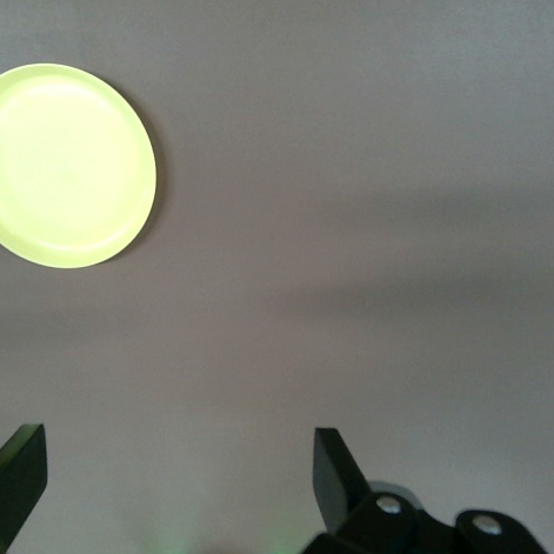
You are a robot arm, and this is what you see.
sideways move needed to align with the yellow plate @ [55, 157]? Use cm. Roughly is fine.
Looks like 14 cm left.
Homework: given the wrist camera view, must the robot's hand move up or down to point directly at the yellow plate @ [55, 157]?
Camera frame says up.
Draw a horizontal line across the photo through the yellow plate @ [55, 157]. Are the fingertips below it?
Yes.
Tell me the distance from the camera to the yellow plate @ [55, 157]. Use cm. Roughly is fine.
Around 43 cm.
